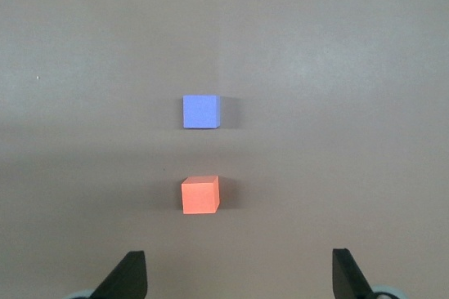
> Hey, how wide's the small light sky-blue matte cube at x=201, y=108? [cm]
Maybe 6.6cm.
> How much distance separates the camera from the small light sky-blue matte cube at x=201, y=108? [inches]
It's about 22.9in away.
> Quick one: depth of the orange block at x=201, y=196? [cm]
Estimated at 60.7cm.
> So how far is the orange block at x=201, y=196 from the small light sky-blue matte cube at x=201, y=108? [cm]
Looks like 16.9cm.
